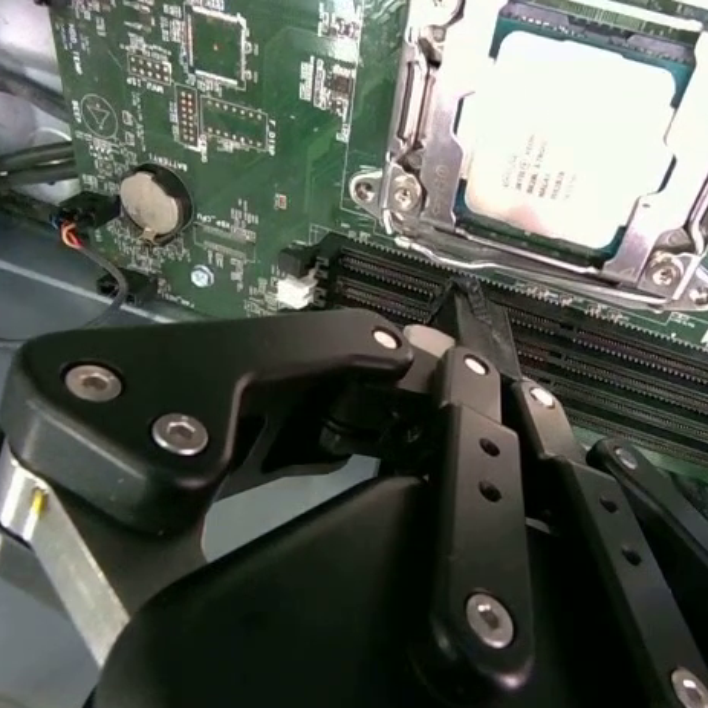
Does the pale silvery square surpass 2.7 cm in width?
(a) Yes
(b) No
a
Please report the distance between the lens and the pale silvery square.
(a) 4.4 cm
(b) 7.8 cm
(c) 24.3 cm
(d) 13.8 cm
d
